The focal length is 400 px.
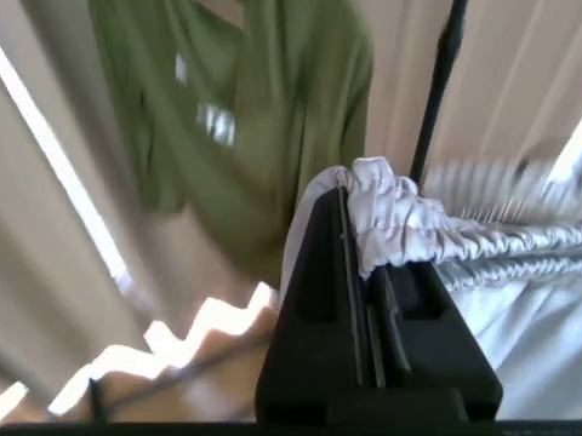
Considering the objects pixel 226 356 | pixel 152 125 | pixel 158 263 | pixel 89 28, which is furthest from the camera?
pixel 226 356

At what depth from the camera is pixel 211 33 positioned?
495 millimetres

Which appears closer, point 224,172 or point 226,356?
point 224,172

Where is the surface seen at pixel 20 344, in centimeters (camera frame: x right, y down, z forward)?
(-56.4, 26.6, 86.8)

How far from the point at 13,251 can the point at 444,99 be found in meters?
0.915

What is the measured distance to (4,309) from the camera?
2.586 feet

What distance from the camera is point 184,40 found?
0.523 meters

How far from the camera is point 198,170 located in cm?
60.7

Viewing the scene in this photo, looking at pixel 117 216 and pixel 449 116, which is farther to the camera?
pixel 449 116

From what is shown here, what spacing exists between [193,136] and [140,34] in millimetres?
158

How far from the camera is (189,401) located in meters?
1.016

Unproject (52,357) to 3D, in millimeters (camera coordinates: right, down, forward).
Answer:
(-539, 319, 937)

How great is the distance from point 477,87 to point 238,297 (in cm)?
81.4

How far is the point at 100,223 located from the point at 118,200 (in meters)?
0.061

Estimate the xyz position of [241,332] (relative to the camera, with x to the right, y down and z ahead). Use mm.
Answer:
(-135, 321, 1117)

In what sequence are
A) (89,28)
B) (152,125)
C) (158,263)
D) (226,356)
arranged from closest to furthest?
(89,28) < (152,125) < (158,263) < (226,356)

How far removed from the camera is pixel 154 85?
0.578m

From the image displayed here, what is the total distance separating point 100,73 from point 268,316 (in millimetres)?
775

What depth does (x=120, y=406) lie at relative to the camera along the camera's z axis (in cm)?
100.4

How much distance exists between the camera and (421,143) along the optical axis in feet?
2.970

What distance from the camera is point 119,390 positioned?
102.3cm

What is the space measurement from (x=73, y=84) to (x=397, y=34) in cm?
55.9

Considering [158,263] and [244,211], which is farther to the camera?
[158,263]
